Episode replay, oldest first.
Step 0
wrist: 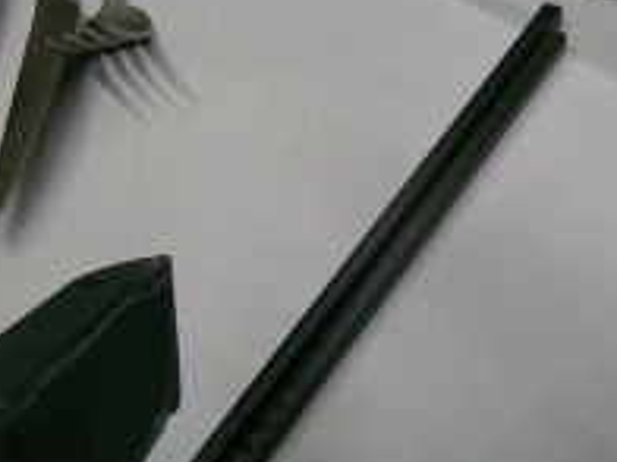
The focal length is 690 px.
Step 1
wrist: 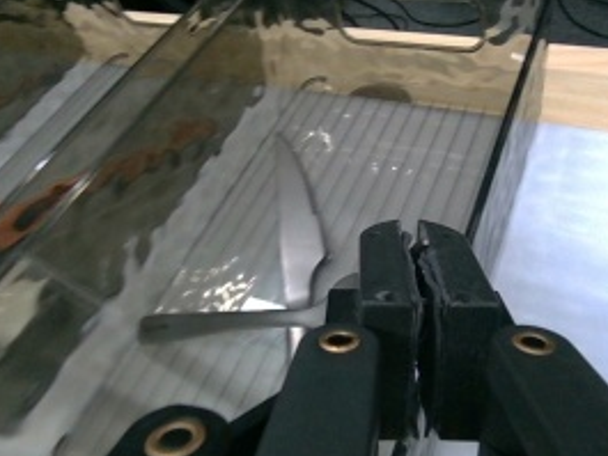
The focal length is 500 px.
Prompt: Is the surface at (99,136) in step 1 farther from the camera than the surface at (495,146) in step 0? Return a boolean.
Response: true

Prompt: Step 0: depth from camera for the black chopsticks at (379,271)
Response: 15.2 centimetres

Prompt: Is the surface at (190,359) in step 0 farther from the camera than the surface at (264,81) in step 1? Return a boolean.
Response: false

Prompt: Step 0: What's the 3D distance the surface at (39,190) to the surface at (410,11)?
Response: 12.2 centimetres

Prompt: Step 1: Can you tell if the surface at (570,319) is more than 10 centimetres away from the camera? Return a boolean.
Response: true

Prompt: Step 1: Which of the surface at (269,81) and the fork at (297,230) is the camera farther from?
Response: the surface at (269,81)

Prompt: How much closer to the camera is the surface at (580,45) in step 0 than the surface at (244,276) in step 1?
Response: 5.9 centimetres

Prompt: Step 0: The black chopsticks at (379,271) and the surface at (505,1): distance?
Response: 11.2 centimetres

